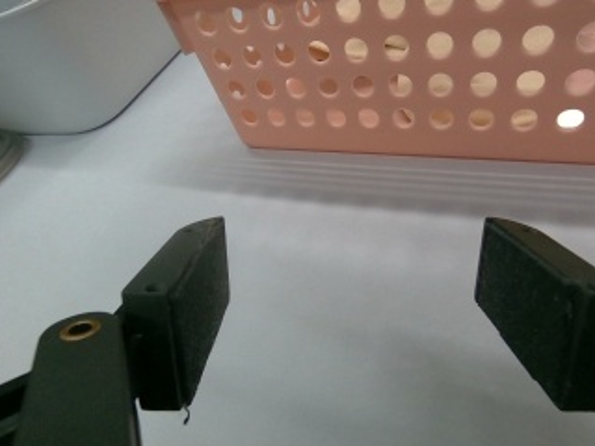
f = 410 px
> At what distance from the camera does the basket wall at (449, 84) appear? No need to be exact. Say it as you would aloud.
fourteen centimetres
> Depth-wise, how much farther is the spot at (138, 209) than the spot at (348, 25)? No need to be exact. Say it as you would aloud.
seven centimetres
> Is it the spot at (266, 331) or the spot at (51, 34) that's farther from the camera?
the spot at (51, 34)
